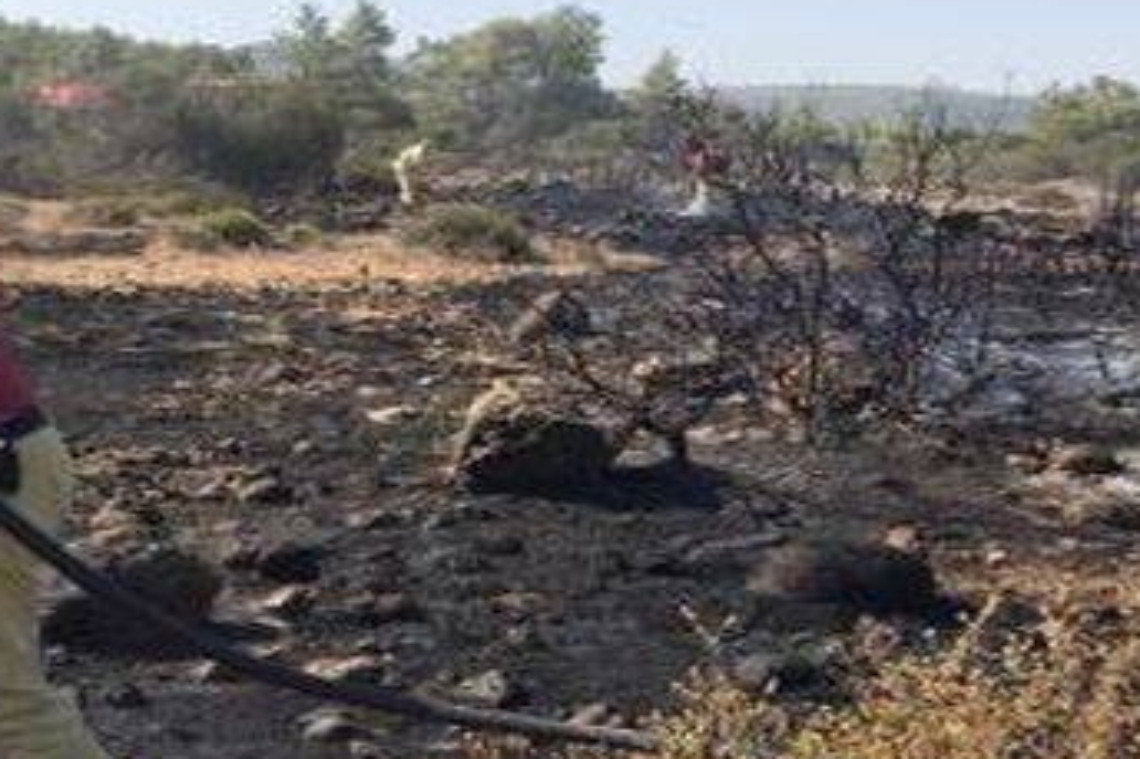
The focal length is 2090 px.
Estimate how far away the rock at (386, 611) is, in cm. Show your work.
Edges: (348, 614), (421, 605)
Actual size ≈ 26.8 cm
Apparent size = √((421 - 348)² + (614 - 605)²) = 74 px
Distance from the camera = focal length × actual size / apparent size = 2090 × 26.8 / 74 = 756.9 cm
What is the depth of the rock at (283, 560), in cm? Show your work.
Edges: (239, 559), (323, 558)
Actual size ≈ 33.3 cm
Apparent size = √((323 - 239)² + (559 - 558)²) = 84 px
Distance from the camera = focal length × actual size / apparent size = 2090 × 33.3 / 84 = 828.5 cm
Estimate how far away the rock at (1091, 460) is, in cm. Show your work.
Edges: (1049, 462), (1121, 462)
Actual size ≈ 37.3 cm
Apparent size = 1121 - 1049 = 72 px
Distance from the camera = focal length × actual size / apparent size = 2090 × 37.3 / 72 = 1082.7 cm
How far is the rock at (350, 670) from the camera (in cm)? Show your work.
Edges: (305, 666), (385, 668)
Actual size ≈ 26.8 cm
Apparent size = √((385 - 305)² + (668 - 666)²) = 80 px
Distance from the camera = focal length × actual size / apparent size = 2090 × 26.8 / 80 = 700.1 cm
